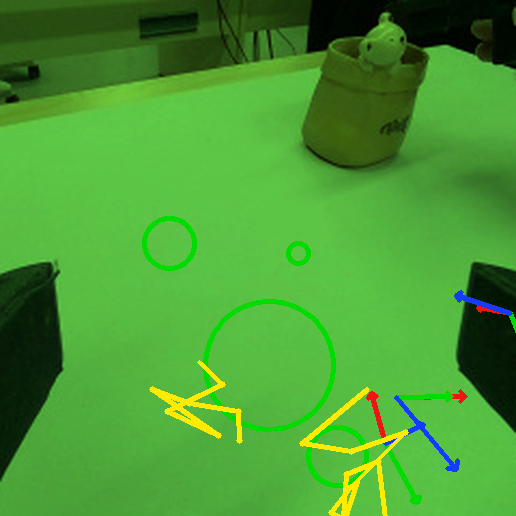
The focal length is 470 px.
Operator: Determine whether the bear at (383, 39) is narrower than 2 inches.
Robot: Yes.
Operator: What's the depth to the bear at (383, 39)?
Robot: 11.7 inches.
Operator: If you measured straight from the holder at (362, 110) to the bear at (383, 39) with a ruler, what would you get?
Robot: 2.0 inches.
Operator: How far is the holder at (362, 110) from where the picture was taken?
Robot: 13.1 inches.
